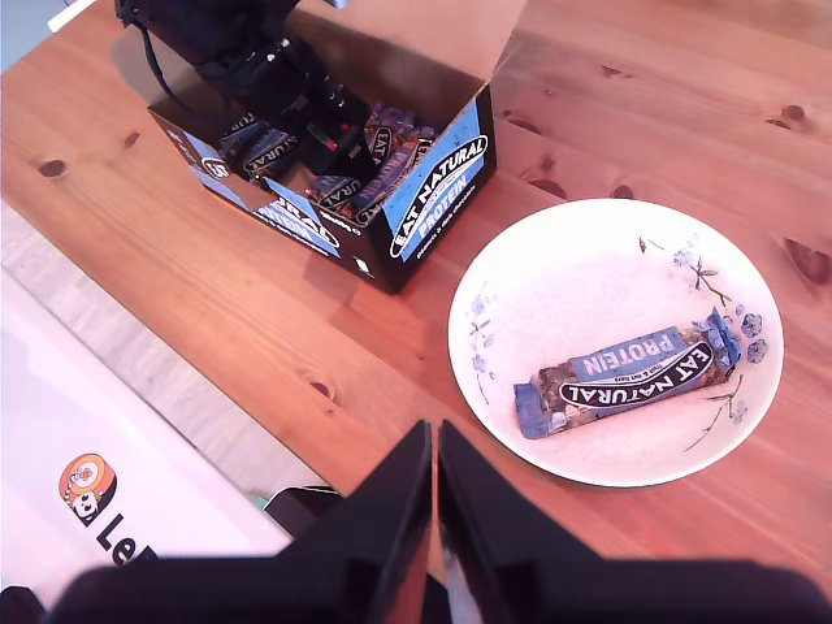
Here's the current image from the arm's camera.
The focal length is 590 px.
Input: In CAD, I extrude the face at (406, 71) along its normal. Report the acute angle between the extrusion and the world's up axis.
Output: About 90 degrees
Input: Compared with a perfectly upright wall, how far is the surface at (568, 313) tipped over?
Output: About 88 degrees
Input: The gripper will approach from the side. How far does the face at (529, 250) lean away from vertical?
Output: About 42 degrees
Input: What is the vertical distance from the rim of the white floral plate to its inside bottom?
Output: About 1.1 inches
